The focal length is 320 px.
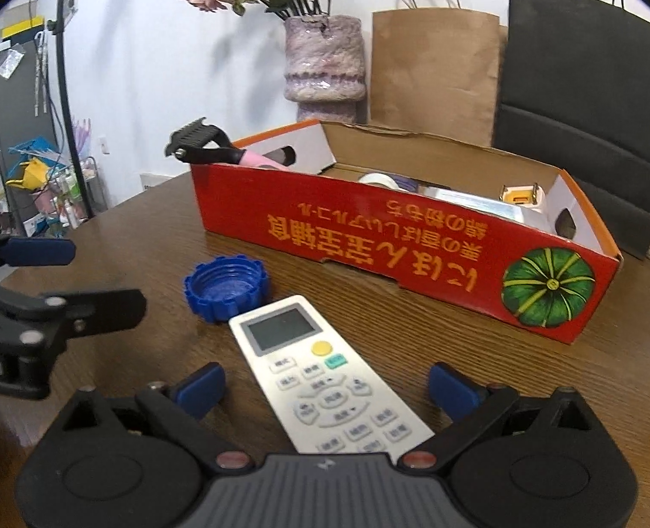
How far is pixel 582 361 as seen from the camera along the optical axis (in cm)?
14.8

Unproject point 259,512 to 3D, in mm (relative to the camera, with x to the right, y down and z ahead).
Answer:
(-11, 39, 39)

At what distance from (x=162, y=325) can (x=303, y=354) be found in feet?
0.336

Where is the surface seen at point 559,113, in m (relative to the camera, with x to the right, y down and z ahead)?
(0.273, -0.186, 0.268)

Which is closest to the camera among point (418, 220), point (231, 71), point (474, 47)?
point (418, 220)

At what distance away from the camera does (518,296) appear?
0.165 meters

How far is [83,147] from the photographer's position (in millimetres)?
1333

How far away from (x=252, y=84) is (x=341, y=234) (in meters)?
0.590

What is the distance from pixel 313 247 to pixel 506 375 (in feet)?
0.505

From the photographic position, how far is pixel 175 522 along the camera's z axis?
0.033 m

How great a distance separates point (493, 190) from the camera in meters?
0.338

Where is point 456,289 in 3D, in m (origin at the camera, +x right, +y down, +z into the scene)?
(0.082, 0.015, 0.187)

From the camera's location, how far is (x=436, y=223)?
0.559 feet

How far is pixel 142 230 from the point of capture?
300 mm

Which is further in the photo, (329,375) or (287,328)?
(287,328)

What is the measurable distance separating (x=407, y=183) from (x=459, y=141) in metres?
0.084

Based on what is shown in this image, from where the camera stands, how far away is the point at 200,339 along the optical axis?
173 millimetres

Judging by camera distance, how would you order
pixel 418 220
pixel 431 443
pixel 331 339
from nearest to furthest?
pixel 431 443 → pixel 331 339 → pixel 418 220

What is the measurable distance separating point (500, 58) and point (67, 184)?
189.2 centimetres

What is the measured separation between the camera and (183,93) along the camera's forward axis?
74.5 cm

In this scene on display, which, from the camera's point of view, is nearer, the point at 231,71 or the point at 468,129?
the point at 468,129

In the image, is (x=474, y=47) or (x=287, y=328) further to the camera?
(x=474, y=47)

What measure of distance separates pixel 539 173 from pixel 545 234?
223 millimetres
